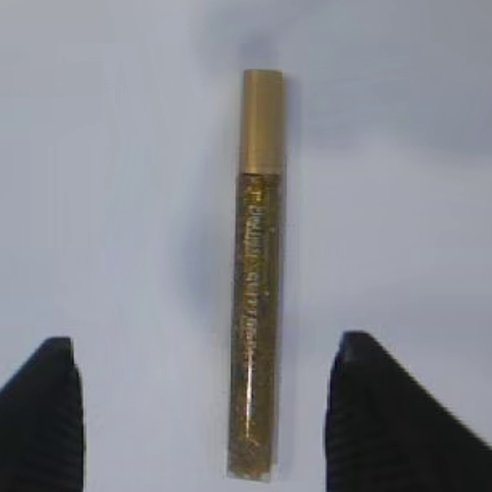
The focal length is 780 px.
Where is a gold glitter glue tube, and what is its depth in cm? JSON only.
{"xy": [260, 178], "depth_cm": 24.4}
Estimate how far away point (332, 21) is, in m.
0.254
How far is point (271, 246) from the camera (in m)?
0.247
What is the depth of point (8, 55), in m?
0.269
